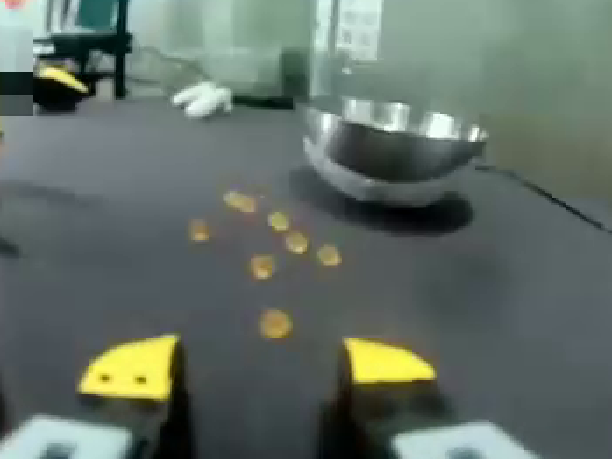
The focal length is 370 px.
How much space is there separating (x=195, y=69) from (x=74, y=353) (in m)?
1.217

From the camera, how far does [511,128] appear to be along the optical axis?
595 mm

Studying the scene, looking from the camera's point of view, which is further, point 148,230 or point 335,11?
point 335,11

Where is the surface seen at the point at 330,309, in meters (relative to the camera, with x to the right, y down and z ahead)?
(0.015, 0.048, 0.218)

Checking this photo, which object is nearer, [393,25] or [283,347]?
[283,347]

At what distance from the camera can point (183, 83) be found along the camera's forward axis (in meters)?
1.229

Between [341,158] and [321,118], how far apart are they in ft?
0.125

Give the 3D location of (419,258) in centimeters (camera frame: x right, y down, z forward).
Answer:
(9.1, 2.5, 28.6)

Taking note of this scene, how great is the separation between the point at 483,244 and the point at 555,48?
45.5cm

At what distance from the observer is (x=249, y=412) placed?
0.145 m

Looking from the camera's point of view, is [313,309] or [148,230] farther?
[148,230]

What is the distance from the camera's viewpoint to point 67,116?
0.578 m

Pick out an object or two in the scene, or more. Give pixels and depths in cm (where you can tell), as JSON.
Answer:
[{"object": "table", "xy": [558, 326], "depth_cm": 21.2}, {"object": "candies", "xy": [297, 242], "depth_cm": 28.6}, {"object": "bowl", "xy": [393, 149], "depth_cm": 28.1}, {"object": "black cable", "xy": [595, 223]}]

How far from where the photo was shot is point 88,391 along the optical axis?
7.3 centimetres

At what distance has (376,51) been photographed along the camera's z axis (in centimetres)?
72.5

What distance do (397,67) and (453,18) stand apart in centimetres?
16.6

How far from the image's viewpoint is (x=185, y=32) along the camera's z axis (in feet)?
3.761

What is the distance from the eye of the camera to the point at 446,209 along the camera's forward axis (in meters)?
0.391
